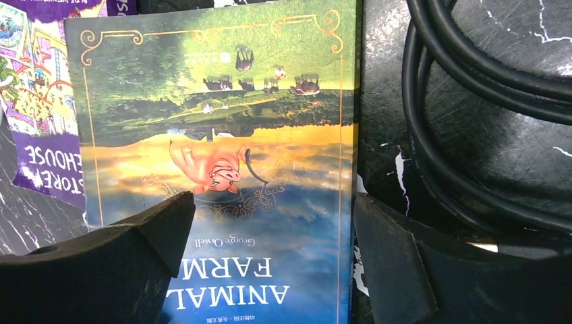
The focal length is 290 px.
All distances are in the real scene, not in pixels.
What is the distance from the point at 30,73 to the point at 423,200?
0.280 m

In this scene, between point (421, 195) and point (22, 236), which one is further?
point (22, 236)

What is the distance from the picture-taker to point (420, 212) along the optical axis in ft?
0.460

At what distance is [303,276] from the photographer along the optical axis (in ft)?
0.541

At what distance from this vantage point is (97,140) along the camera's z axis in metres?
0.162

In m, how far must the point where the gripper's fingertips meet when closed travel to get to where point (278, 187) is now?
0.008

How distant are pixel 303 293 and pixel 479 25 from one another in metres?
0.152

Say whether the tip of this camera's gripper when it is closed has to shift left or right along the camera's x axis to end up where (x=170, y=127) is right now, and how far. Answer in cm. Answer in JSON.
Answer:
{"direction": "left", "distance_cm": 5.4}

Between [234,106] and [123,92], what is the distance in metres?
0.062

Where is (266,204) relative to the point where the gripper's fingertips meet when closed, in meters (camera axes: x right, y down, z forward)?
(-0.003, 0.004, 0.009)

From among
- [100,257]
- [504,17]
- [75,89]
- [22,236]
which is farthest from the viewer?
[22,236]

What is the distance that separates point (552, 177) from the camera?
11.0cm

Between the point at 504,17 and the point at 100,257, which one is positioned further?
the point at 504,17

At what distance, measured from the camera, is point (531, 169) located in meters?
0.112

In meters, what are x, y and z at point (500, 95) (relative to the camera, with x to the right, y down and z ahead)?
(0.074, -0.024, 0.100)

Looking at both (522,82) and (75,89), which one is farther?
(75,89)

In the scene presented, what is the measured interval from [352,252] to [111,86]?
0.157 metres

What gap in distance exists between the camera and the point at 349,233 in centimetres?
15.3

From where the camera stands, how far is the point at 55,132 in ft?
0.751

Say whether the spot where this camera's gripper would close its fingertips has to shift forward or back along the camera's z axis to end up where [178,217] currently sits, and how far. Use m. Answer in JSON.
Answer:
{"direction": "back", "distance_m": 0.019}

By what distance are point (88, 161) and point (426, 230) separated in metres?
0.175

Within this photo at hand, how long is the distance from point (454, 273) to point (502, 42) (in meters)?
0.089

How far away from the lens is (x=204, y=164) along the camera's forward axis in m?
0.157

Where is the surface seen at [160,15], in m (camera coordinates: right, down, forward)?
(-0.063, -0.074, 0.145)

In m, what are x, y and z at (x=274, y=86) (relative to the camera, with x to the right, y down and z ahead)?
(-0.006, -0.038, 0.141)

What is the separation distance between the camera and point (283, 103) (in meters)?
0.142

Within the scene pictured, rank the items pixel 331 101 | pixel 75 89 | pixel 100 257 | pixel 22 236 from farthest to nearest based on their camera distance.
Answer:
pixel 22 236 > pixel 75 89 > pixel 331 101 > pixel 100 257
